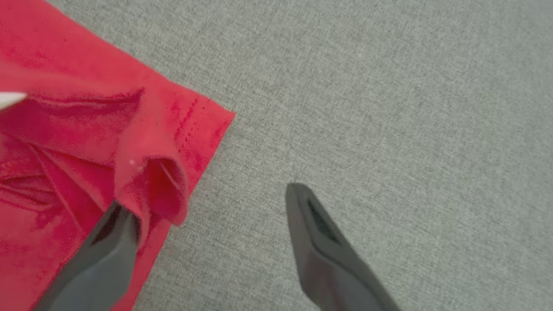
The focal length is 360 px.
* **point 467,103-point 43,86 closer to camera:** point 43,86
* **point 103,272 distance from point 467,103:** 8.0 inches
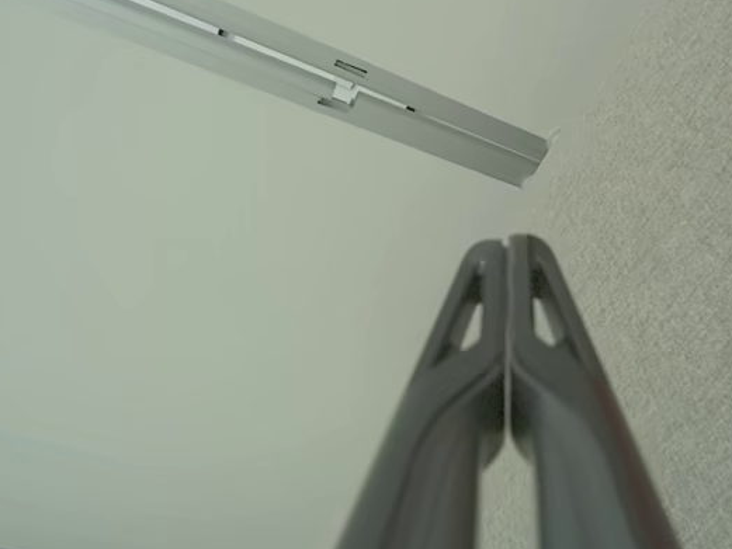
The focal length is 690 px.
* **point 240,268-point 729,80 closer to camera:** point 729,80
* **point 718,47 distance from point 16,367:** 42.0 inches
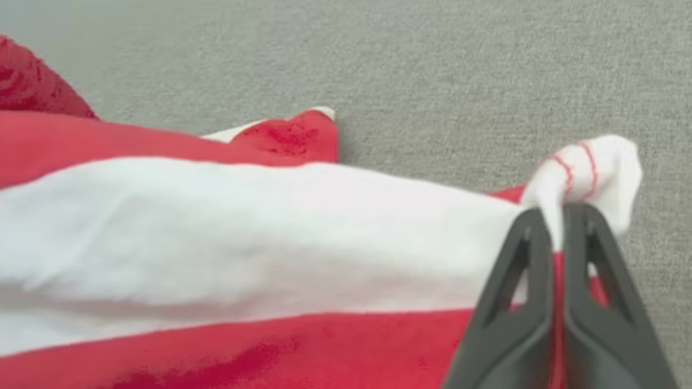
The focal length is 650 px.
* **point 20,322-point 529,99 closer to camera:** point 20,322
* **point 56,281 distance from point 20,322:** 0.7 inches
